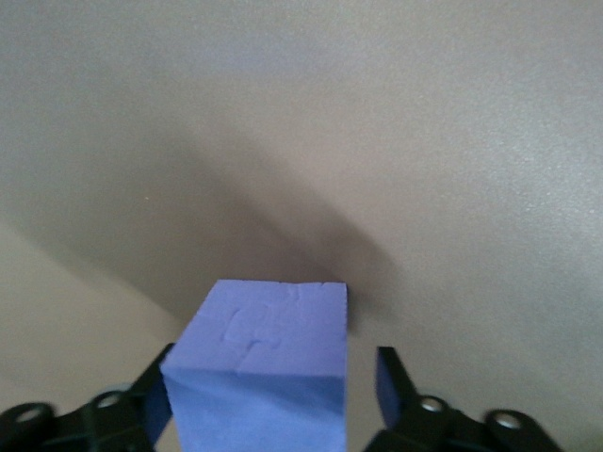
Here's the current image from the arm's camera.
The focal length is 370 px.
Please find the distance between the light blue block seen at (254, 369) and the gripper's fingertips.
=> The light blue block seen at (254, 369) is 2.0 inches away.
